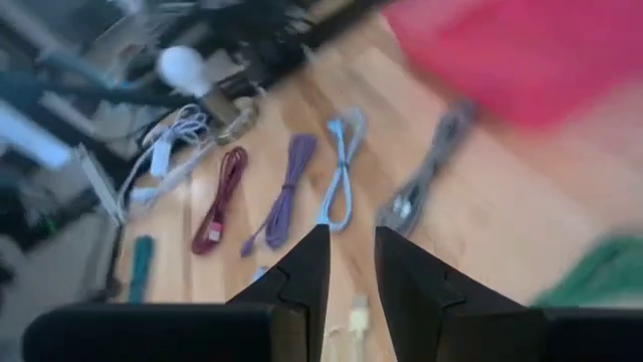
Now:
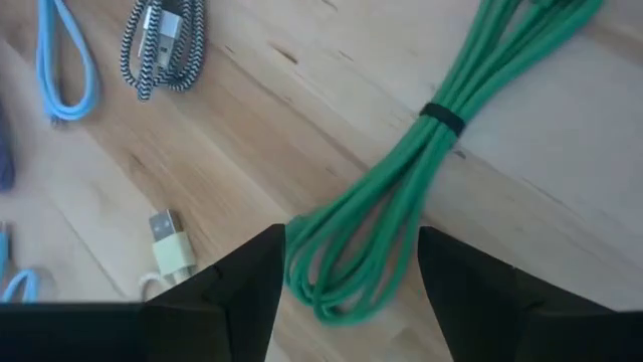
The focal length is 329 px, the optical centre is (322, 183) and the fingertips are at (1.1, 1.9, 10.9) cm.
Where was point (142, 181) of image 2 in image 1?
[354, 274]
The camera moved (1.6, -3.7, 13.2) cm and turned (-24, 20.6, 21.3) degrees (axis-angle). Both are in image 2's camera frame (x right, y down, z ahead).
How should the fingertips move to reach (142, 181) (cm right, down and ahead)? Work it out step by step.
In image 1: (354, 274)
Lens distortion: small
Without the rotation = (354, 274) rotated by (24, -20.6, -21.3) degrees = (241, 140)
Shift in x = 241 − 142 = 99 px
Pixels from centre = 241 − 322 = -81 px
Depth = (focal length × move right − pixels from centre × move ahead) ÷ shift = (329 × 1.6 − (-81) × 13.2) ÷ 99 = (526.4 − (-1069.2)) ÷ 99 = 1595.6 ÷ 99 = 16.1 cm
Right of the camera = (x − centre x) × depth ÷ focal length = (142 − 322) × 16.1 ÷ 329 = -8.8 cm
Down from the camera = (y − centre y) × depth ÷ focal length = (181 − 183) × 16.1 ÷ 329 = -0.1 cm
Offset = (right, down, depth) − fingertips = (-8.8, -0.1, 16.1) − (1.1, 1.9, 10.9) = (-9.9, -2.0, 5.2) cm
Between the fingers? no
